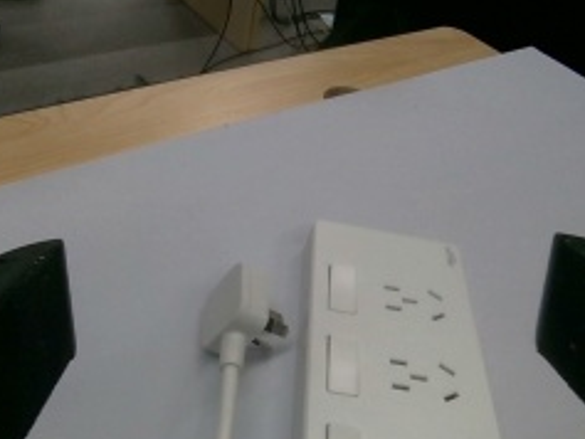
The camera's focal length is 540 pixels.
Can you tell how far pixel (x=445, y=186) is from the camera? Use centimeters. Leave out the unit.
39.8
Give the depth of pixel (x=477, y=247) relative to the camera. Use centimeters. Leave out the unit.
35.7
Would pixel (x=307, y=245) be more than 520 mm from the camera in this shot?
No
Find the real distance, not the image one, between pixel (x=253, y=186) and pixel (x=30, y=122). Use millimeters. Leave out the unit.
180
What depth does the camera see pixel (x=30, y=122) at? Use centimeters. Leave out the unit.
38.7
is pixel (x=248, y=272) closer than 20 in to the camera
Yes
